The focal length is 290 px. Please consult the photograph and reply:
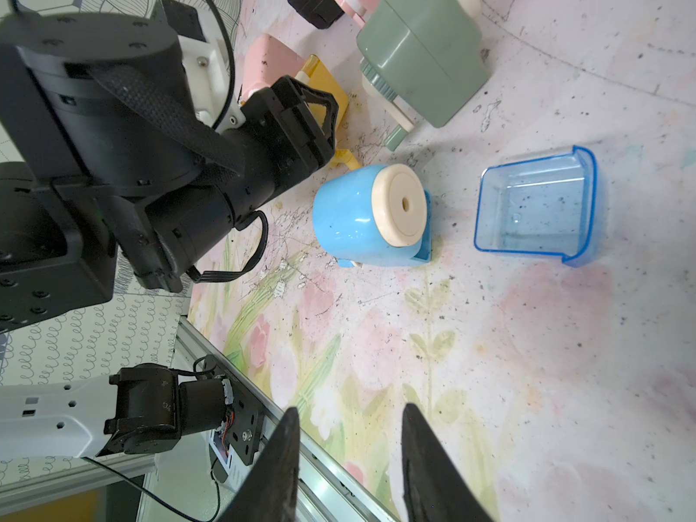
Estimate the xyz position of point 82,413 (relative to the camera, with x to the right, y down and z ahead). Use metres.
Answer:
(-0.272, 0.145, 0.300)

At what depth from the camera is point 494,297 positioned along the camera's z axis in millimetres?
196

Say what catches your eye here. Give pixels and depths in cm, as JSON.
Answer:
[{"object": "blue tray", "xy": [538, 208], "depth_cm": 18.4}, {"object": "counter", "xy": [565, 361], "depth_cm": 16.5}]

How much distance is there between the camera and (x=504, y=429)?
18.3cm

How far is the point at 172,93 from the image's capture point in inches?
5.06

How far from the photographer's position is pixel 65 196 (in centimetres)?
13.9

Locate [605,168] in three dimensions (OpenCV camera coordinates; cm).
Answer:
(14.3, -4.8, 16.2)

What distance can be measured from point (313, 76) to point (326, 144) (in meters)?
0.111

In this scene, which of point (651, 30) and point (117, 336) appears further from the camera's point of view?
point (117, 336)

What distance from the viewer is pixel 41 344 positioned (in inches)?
20.06

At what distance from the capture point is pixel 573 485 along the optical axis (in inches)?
6.16

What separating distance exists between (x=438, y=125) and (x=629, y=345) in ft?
0.588

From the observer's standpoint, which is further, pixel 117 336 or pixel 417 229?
pixel 117 336

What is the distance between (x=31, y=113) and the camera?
115 millimetres

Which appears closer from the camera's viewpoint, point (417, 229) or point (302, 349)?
point (417, 229)

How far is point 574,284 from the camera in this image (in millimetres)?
166

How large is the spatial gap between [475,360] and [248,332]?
0.331 metres

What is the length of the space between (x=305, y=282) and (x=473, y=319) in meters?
0.198
